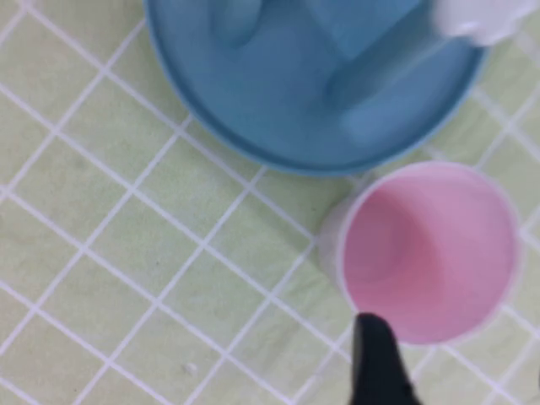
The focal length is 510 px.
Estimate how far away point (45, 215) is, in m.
0.27
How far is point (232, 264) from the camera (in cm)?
28.4
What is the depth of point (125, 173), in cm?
27.3
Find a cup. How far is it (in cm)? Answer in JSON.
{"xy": [431, 252], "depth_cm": 27.0}
